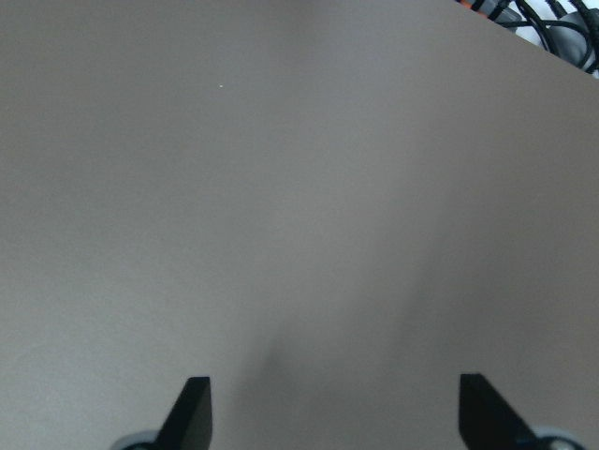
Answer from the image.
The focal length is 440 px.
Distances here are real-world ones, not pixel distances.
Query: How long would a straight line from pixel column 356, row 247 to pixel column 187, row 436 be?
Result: Around 154 mm
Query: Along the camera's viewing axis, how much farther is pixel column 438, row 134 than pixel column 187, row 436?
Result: Around 169 mm
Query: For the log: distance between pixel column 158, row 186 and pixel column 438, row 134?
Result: Around 173 mm
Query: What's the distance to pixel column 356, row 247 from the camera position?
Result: Around 244 mm
